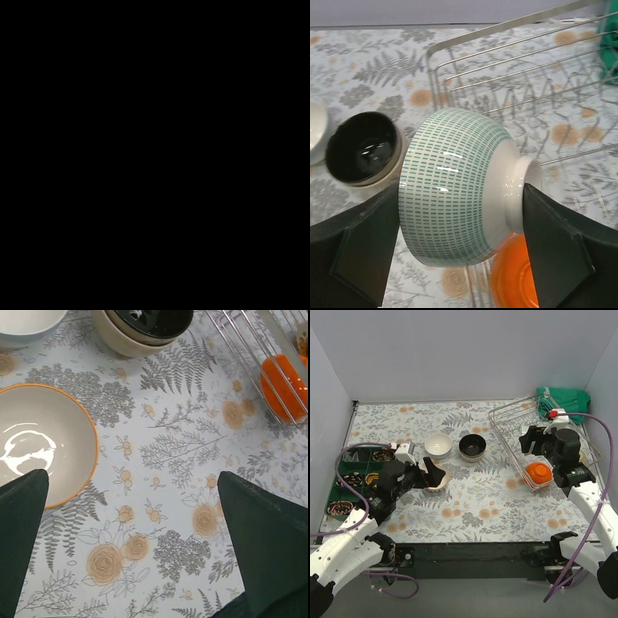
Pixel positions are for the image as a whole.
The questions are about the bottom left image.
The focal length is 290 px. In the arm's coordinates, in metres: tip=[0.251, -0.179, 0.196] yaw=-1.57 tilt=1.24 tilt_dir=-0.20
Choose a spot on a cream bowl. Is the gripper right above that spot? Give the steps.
Cream bowl: at (118, 338)
Spot straight below the gripper: (63, 500)
Error right in the picture ≈ 0.043 m
Error up in the picture ≈ 0.174 m
Picture right, in the arm's axes = (cos(yaw), sin(yaw)) = (cos(-1.57), sin(-1.57)) = (0.001, -1.000)
Picture up, in the arm's axes = (-sin(yaw), cos(yaw)) = (1.000, 0.001)
Move = error right × picture right + error up × picture up = 0.043 × (0.001, -1.000) + 0.174 × (1.000, 0.001) = (0.174, -0.043) m
Goal = tip + move = (0.251, -0.179) + (0.174, -0.043) = (0.425, -0.222) m
Distance to move = √(0.174² + (-0.043)²) = 0.179 m
Lined up (within 0.02 m)? 0.179 ≥ 0.02, so no
